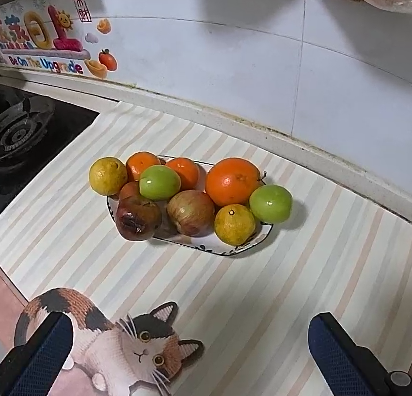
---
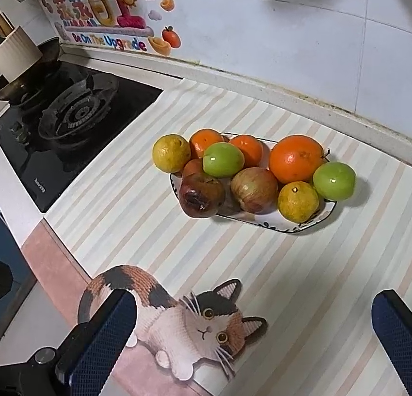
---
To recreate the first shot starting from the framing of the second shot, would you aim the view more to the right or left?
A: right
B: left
A
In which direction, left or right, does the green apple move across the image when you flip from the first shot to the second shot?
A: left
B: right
B
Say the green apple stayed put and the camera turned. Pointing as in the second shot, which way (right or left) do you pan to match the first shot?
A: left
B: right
B
